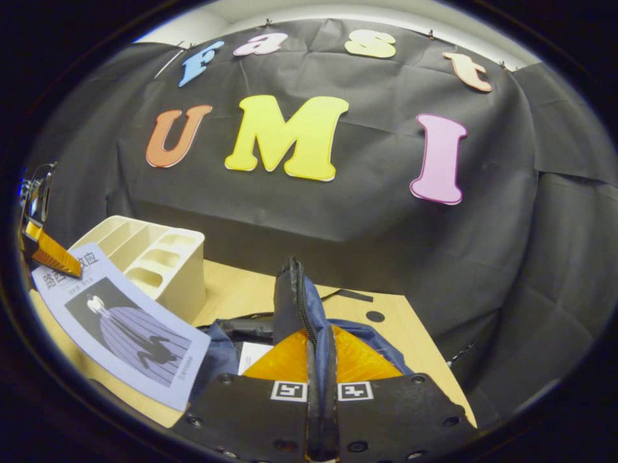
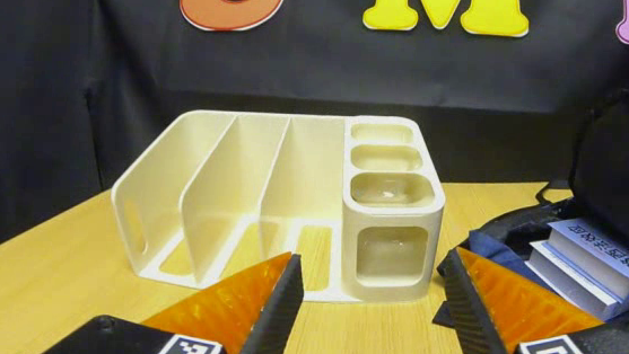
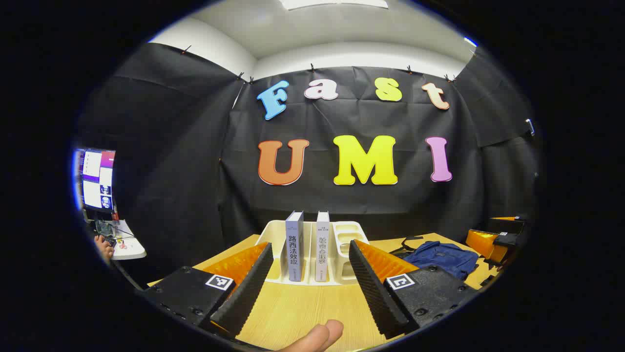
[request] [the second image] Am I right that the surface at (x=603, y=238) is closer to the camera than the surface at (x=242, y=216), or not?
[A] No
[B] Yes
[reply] B
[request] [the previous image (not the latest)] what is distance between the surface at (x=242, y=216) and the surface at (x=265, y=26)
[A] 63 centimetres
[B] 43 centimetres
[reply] B
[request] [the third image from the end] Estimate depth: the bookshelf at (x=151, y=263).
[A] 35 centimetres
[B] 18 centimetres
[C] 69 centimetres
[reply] A
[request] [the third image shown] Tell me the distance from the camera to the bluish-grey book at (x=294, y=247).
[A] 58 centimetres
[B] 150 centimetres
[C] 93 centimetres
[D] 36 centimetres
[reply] D
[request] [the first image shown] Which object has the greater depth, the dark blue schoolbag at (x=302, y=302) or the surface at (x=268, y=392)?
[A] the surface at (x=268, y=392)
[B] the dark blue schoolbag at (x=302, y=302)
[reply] B
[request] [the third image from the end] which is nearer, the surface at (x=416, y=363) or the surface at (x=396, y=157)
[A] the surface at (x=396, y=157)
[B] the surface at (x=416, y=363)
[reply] B
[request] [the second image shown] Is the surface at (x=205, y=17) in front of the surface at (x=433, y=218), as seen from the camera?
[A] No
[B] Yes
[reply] A
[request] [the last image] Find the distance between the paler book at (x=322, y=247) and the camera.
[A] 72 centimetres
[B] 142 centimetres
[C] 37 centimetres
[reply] C
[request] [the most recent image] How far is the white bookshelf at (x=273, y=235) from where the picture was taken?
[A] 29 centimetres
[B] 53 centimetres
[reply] B
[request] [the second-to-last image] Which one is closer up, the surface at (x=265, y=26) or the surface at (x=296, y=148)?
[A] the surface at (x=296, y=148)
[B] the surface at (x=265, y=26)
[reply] A
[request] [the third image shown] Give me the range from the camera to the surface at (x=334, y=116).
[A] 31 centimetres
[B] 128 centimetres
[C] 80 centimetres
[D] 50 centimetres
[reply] C
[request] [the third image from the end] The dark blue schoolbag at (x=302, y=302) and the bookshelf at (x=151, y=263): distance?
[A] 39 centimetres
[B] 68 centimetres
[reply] A
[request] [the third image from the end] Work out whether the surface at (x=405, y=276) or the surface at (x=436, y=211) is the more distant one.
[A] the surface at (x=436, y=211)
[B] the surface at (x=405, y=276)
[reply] B
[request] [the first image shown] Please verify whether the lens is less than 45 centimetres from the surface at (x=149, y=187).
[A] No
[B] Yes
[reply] A
